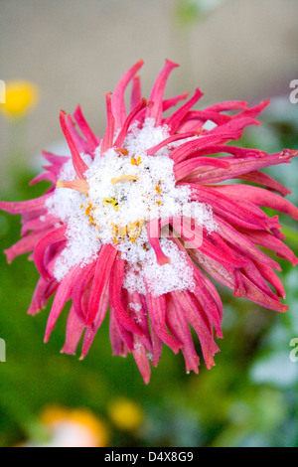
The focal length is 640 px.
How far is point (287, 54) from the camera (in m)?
0.354
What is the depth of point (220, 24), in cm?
37.4
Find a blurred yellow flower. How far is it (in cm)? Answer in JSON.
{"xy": [74, 427], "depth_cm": 27.0}
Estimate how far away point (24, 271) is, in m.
0.302
